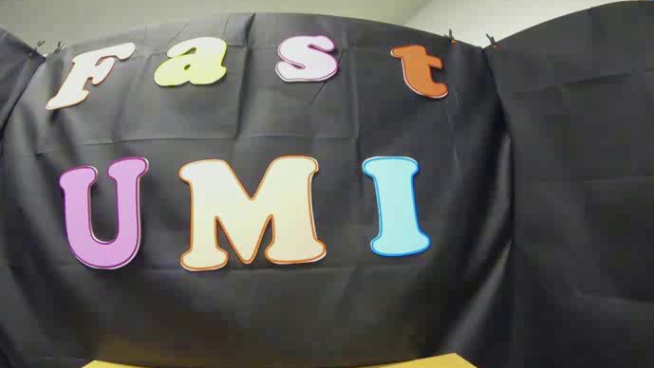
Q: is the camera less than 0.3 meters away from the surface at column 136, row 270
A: No
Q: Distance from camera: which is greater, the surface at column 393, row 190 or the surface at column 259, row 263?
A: The surface at column 393, row 190 is further.
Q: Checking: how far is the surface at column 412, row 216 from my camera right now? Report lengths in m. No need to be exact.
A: Maybe 0.77 meters.
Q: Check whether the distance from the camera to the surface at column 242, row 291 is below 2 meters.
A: Yes
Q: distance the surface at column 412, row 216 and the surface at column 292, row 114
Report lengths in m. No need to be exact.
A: Approximately 0.43 meters.
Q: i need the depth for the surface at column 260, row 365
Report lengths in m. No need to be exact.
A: Estimated at 0.61 meters.
